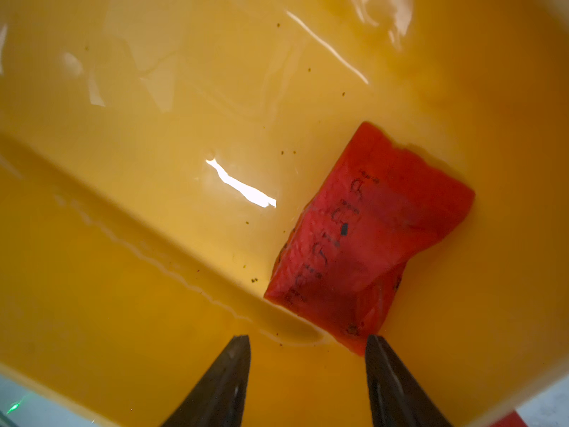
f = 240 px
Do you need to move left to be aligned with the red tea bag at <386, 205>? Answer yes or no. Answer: no
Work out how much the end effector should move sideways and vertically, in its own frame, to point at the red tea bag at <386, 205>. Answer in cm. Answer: right: 2.9 cm, up: 4.9 cm
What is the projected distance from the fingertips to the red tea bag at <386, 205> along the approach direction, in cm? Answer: about 2.1 cm
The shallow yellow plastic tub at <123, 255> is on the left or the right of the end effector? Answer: left
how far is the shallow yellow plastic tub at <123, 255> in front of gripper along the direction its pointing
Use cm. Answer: about 4.0 cm
